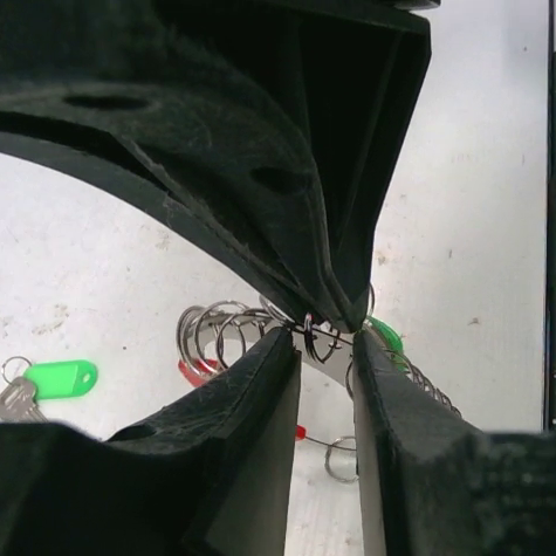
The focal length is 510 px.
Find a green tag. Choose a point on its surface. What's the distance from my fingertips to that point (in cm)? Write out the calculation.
Where the fingertips would meet: pixel (321, 339), depth ≈ 14.9 cm
Green tag: pixel (63, 379), depth ≈ 29.9 cm
Forward = object depth − fingertip depth = 29.9 − 14.9 = 15.0 cm
Right of the fingertips ≈ -15.8 cm
Down from the fingertips ≈ 4.2 cm
Straight-line distance = √(forward² + right² + down²) = √(15.0² + (-15.8)² + 4.2²) = 22.2 cm
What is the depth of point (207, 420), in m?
0.079
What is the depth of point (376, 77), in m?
0.100
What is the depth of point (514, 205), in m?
0.331
